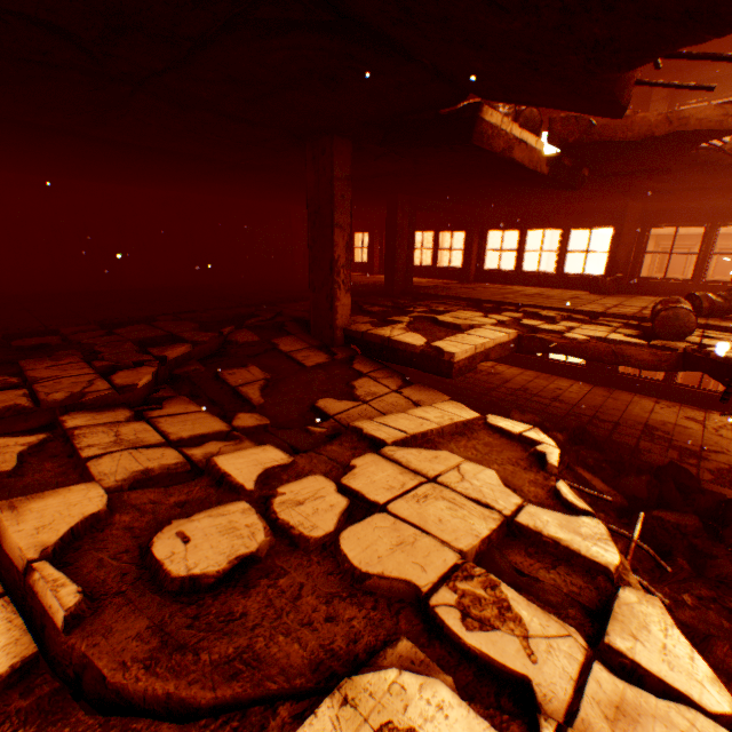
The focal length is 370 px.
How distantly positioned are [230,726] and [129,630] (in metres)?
0.50

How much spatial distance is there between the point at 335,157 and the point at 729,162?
653 cm

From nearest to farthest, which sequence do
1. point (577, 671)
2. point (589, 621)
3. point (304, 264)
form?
point (577, 671) < point (589, 621) < point (304, 264)

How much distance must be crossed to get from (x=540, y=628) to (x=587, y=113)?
12.6 feet

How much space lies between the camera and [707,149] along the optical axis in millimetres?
5809

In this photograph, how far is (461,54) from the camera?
256 cm

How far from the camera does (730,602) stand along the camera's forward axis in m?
4.39

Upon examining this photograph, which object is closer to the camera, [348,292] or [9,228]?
[348,292]

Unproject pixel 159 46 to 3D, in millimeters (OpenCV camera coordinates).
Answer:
(-1605, -2486, 2846)

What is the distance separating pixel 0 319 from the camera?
233 inches

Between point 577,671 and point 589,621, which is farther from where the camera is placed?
point 589,621

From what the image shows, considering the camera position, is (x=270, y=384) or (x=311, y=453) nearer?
(x=311, y=453)

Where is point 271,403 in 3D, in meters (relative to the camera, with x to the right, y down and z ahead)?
(-1.10, 0.43, 4.25)

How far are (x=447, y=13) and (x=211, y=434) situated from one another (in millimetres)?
3202

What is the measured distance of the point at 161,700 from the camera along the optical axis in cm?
114

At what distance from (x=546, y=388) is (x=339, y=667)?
12.1m

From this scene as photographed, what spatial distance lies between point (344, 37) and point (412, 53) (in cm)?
54

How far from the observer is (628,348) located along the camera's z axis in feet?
18.4

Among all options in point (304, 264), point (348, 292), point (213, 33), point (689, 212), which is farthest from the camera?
point (304, 264)

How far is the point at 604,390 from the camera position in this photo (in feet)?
38.5

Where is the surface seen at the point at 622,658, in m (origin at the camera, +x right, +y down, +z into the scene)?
(0.98, 1.11, 1.39)

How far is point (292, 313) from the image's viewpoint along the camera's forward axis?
7.17 m

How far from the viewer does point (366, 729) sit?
1.03 m
